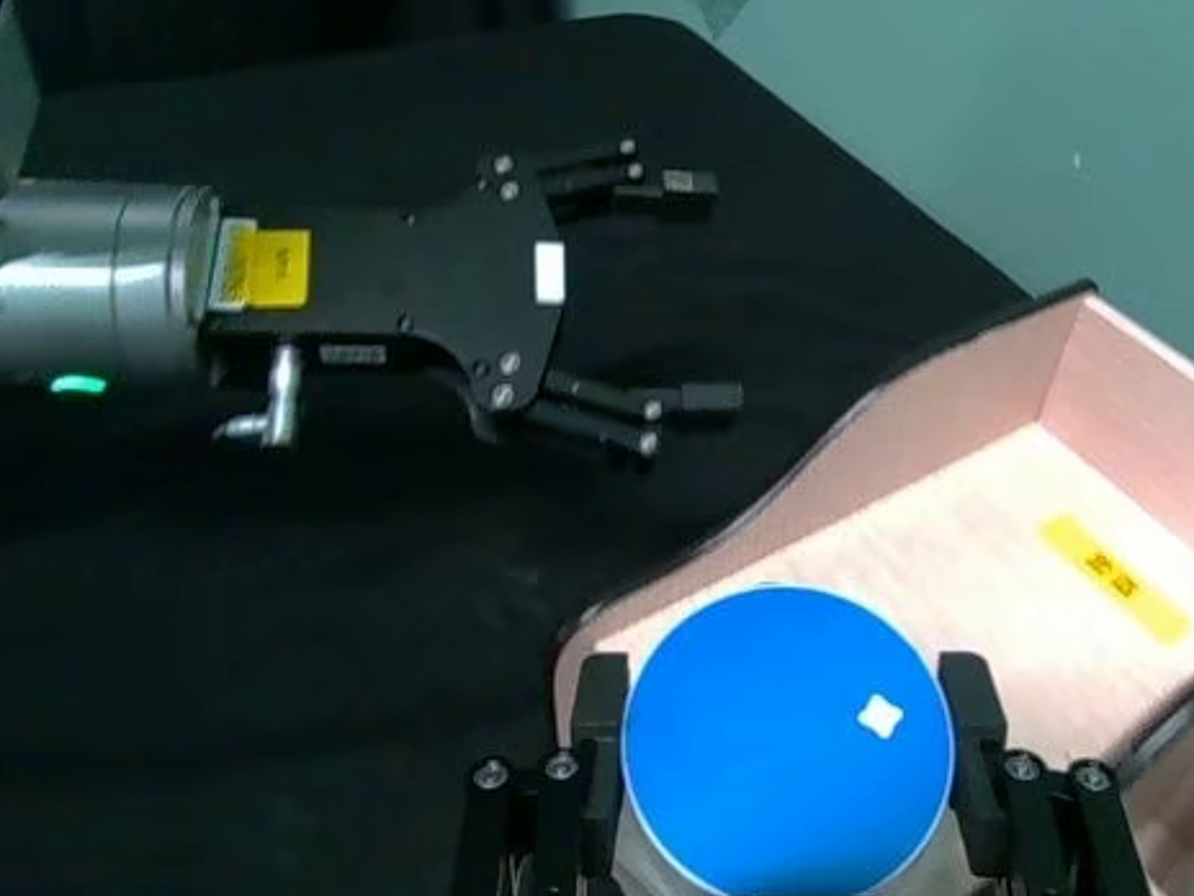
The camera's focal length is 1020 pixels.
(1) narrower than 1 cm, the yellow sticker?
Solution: No
